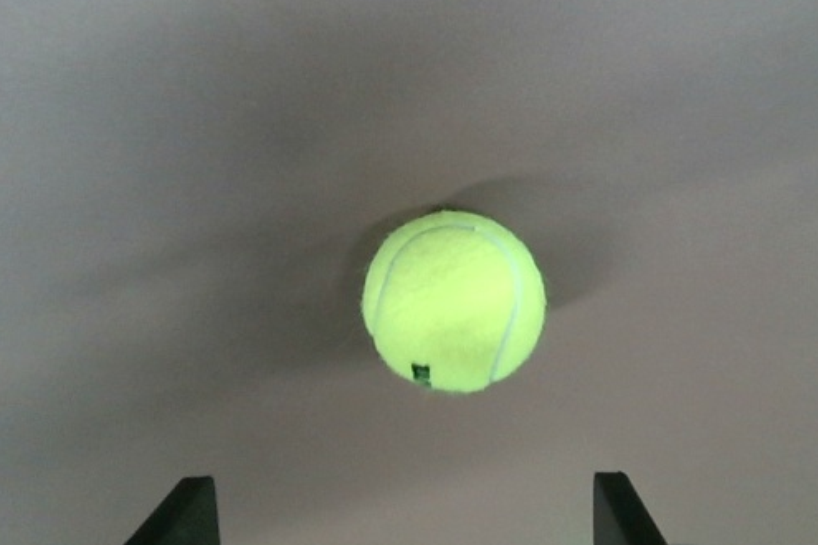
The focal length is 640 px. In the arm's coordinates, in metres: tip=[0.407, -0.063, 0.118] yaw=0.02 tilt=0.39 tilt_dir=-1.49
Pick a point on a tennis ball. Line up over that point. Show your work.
Tennis ball: at (455, 299)
Going straight down, the gripper lands at: (409, 341)
Offset right in the picture ≈ 0.016 m
Offset up in the picture ≈ 0.015 m
Picture right, in the arm's axes = (cos(yaw), sin(yaw)) = (cos(0.02), sin(0.02)) = (1.000, 0.020)
Picture up, in the arm's axes = (-sin(yaw), cos(yaw)) = (-0.020, 1.000)
Move = offset right × picture right + offset up × picture up = 0.016 × (1.000, 0.020) + 0.015 × (-0.020, 1.000) = (0.016, 0.015) m
Target = tip + move = (0.407, -0.063) + (0.016, 0.015) = (0.423, -0.048) m
Length of the move = √(0.016² + 0.015²) = 0.022 m
Lined up to begin with (within 0.02 m)? 0.022 ≥ 0.02, so no
